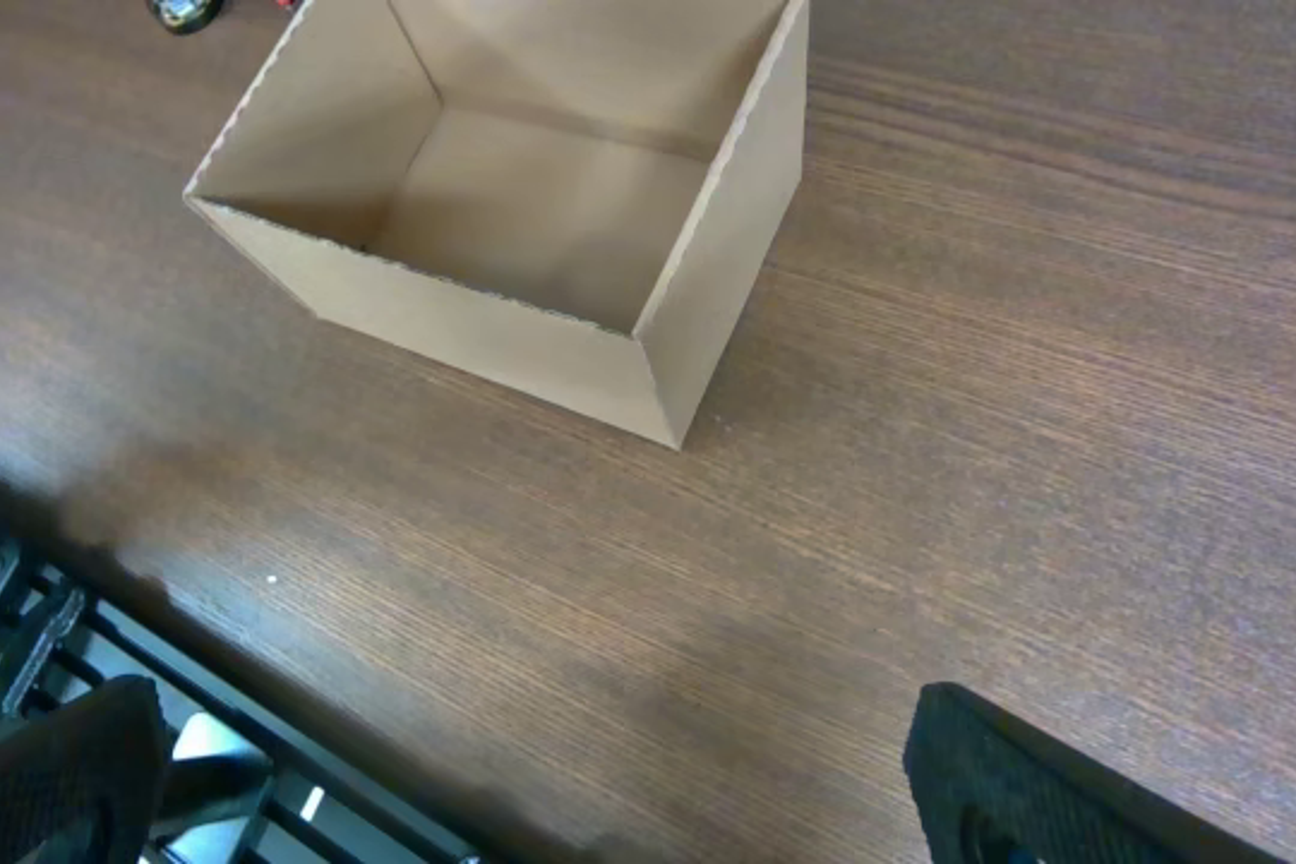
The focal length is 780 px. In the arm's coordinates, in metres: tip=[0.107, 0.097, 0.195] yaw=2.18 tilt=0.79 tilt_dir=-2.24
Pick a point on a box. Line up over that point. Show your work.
Box: at (495, 171)
Where the gripper would land: (699, 697)
Error right in the picture ≈ -0.084 m
Error up in the picture ≈ 0.244 m
Picture right, in the arm's axes = (cos(yaw), sin(yaw)) = (cos(2.18), sin(2.18)) = (-0.572, 0.820)
Picture up, in the arm's axes = (-sin(yaw), cos(yaw)) = (-0.820, -0.572)
Move = error right × picture right + error up × picture up = -0.084 × (-0.572, 0.820) + 0.244 × (-0.820, -0.572) = (-0.152, -0.208) m
Target = tip + move = (0.107, 0.097) + (-0.152, -0.208) = (-0.045, -0.111) m
Length of the move = √((-0.152)² + (-0.208)²) = 0.258 m
Lined up before the move (within 0.02 m)? 0.258 ≥ 0.02, so no
